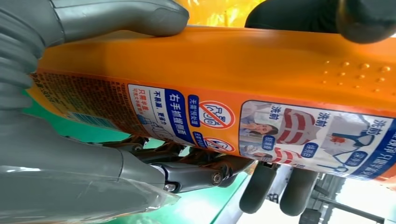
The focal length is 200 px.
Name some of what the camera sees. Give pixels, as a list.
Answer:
- bottle (261, 93)

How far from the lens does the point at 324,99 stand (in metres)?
0.075

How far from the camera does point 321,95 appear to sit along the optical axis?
0.245ft

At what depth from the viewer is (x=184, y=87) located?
9.1cm
